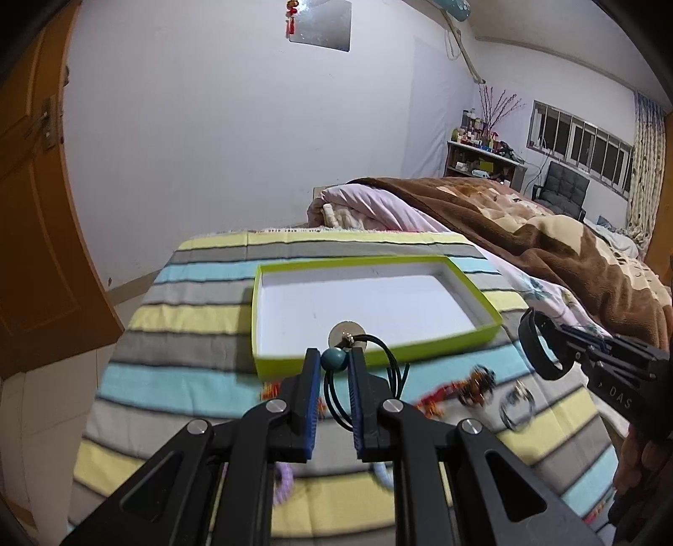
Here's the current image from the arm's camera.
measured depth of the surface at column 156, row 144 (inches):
31.4
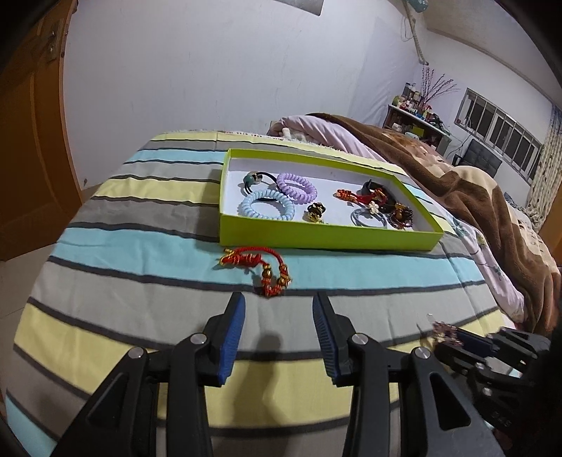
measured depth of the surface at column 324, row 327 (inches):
3.6
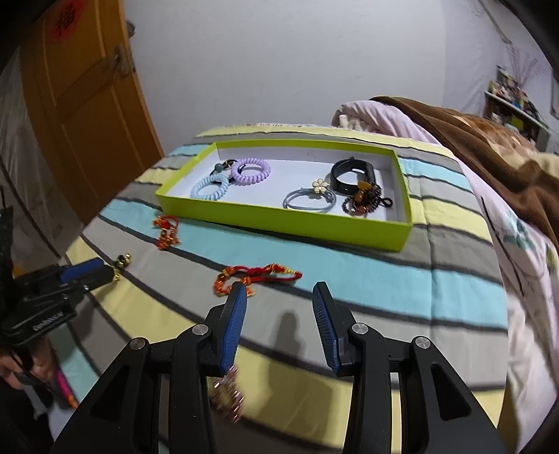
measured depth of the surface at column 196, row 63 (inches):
34.3
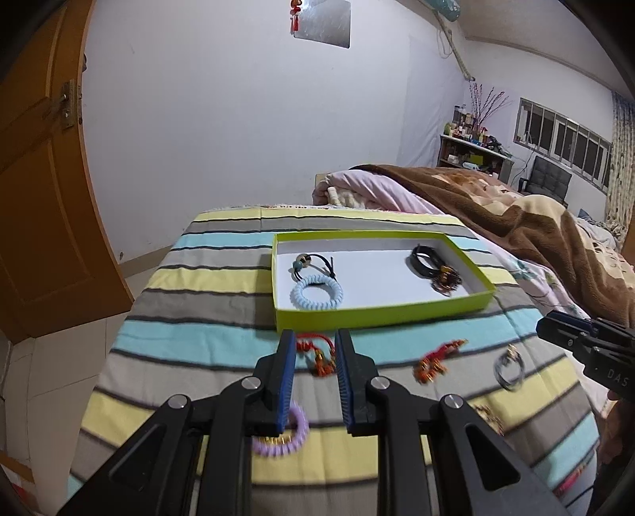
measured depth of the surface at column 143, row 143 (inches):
31.8
